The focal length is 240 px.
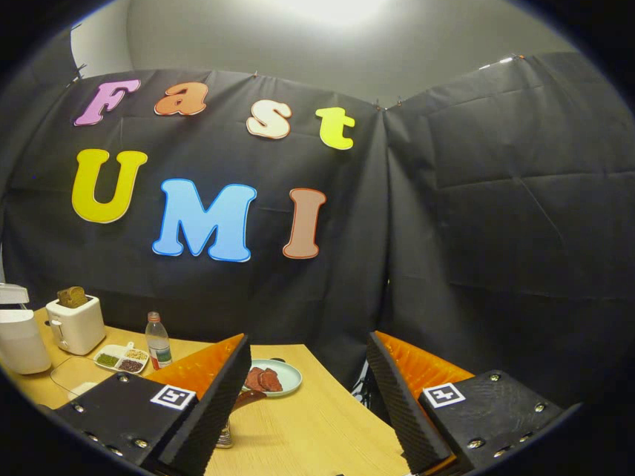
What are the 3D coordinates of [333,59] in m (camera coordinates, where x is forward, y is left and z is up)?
(1.197, -0.127, 1.393)

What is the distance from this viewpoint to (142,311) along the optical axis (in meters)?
0.653

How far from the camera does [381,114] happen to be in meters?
1.107

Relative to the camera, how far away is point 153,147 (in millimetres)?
664

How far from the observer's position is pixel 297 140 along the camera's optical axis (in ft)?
2.988

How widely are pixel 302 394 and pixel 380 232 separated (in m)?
0.720

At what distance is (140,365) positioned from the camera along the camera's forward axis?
424mm

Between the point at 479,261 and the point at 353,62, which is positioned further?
the point at 353,62

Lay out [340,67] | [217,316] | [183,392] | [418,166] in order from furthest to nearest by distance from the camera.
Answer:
[340,67]
[418,166]
[217,316]
[183,392]

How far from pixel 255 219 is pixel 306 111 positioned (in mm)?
612

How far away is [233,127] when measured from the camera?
0.796 metres

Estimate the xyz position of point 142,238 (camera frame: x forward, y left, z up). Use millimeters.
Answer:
(665, 604, -3)

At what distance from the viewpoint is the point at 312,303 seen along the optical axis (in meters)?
0.917

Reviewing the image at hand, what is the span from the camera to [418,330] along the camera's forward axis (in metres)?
0.710

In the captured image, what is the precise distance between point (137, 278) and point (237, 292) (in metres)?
0.379

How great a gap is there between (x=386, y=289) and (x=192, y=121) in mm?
1076

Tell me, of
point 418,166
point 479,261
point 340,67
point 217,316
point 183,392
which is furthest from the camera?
point 340,67

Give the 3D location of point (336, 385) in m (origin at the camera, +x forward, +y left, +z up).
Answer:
(0.536, -0.056, -0.461)

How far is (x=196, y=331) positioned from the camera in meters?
0.738

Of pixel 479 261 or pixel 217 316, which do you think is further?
pixel 217 316

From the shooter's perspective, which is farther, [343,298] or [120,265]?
[343,298]

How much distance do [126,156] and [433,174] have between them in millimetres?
1164

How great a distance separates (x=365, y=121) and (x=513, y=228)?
35.41 inches
